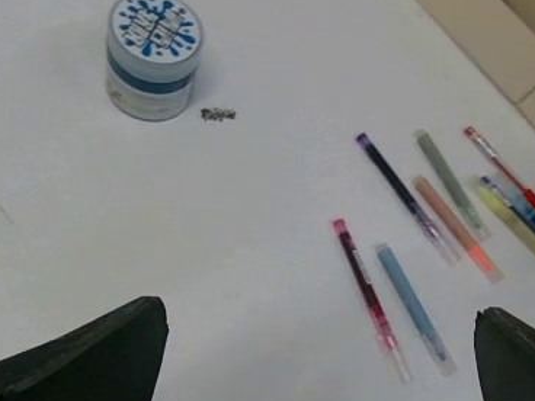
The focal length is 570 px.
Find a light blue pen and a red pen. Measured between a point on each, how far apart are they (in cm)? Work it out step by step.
Light blue pen: pixel (387, 257), depth ≈ 46.9 cm
Red pen: pixel (387, 337), depth ≈ 44.6 cm
Offset in the image plane ≈ 6.2 cm
Depth offset = 46.9 − 44.6 = 2.3 cm
Straight-line distance = √(offset in the image plane² + depth offset²) = √(6.2² + 2.3²) = 6.6 cm
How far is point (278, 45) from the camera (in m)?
0.509
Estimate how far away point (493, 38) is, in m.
0.563
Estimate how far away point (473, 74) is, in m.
0.591
